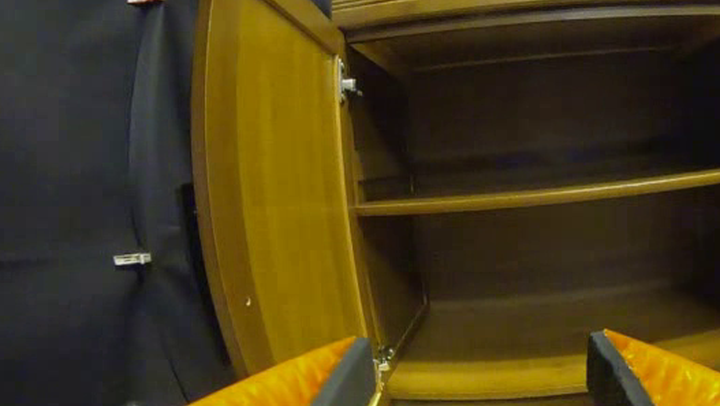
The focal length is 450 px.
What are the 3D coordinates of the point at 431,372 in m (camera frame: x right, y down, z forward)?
(0.089, 0.287, 0.600)

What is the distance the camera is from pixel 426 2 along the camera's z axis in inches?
17.65

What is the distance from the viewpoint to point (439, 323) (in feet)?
2.638

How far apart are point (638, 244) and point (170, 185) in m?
1.072

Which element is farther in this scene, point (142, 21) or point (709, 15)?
point (142, 21)

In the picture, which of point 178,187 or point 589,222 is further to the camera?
point 178,187

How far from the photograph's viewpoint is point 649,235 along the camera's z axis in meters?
0.738

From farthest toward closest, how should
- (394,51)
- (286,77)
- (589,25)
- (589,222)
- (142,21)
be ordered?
(142,21) → (589,222) → (394,51) → (589,25) → (286,77)

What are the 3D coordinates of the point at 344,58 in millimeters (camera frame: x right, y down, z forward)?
(-24, -195, 501)

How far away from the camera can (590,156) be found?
29.64 inches

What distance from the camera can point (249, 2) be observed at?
269mm

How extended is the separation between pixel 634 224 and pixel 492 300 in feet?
1.114

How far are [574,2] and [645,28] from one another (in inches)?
5.99

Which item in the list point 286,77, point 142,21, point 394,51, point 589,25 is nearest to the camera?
point 286,77

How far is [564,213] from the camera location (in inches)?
30.90

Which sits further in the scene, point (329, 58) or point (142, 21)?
point (142, 21)

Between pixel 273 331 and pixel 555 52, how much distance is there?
706 mm

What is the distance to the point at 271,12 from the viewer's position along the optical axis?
0.308 m

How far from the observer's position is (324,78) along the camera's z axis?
0.448m

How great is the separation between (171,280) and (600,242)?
997mm

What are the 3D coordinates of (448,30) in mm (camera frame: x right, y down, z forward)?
(98, -229, 468)

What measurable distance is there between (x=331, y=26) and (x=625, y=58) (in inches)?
23.91

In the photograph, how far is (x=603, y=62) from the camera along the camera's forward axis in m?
0.707
